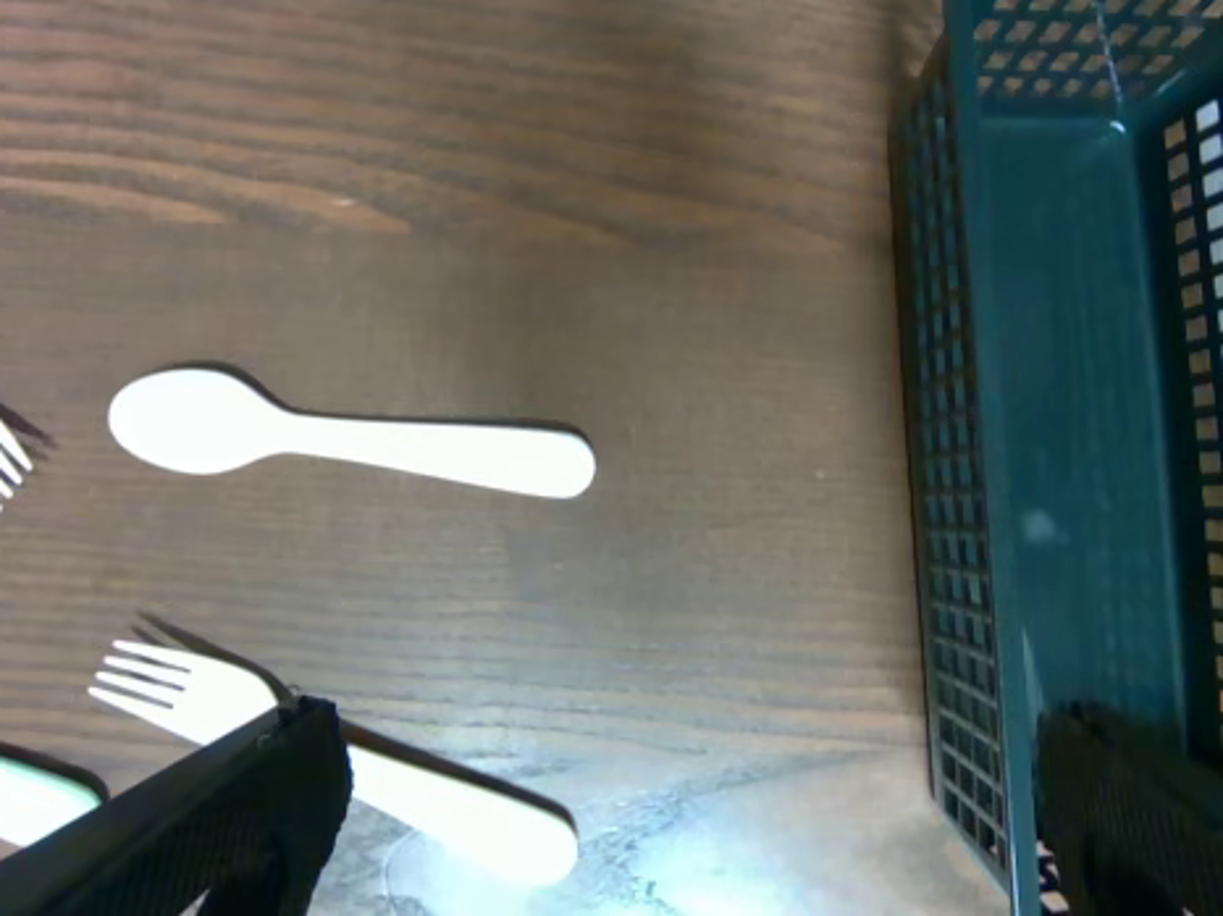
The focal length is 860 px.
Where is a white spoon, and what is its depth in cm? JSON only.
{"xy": [195, 421], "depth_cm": 28.4}
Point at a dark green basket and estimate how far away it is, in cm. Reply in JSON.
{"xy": [1163, 539], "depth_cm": 32.2}
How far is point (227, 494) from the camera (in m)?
0.28
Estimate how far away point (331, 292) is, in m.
0.29
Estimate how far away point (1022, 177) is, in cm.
32.8
